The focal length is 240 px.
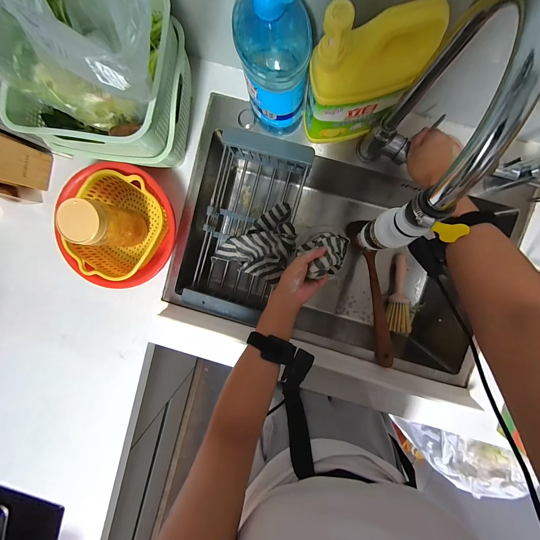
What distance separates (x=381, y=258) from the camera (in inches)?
27.92

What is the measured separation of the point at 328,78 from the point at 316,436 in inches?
19.86

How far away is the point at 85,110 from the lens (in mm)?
352

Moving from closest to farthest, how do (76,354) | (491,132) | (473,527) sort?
(491,132) → (76,354) → (473,527)

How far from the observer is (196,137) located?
495mm

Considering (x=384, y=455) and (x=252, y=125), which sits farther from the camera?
(x=252, y=125)

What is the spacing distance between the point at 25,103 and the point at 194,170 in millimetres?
258

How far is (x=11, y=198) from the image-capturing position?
46.6 centimetres

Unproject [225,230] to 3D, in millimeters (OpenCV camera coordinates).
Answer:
(-110, -97, 589)

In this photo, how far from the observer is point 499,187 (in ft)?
1.49

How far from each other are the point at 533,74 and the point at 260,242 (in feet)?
1.49

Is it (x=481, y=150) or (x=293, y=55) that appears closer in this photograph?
(x=481, y=150)

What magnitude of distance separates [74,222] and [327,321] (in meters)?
0.67

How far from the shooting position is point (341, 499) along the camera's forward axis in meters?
0.22

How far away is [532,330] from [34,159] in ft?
2.68

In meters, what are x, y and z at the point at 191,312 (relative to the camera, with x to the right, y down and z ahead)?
(-0.181, 0.098, 0.553)

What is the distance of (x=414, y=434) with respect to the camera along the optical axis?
66.8 centimetres

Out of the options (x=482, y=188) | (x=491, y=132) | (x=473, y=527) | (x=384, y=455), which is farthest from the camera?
(x=473, y=527)

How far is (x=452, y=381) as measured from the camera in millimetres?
493

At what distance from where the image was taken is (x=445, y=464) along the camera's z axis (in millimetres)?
590

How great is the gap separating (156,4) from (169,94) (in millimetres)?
104

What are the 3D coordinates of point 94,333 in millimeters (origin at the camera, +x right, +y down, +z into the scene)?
(-408, 148, 558)
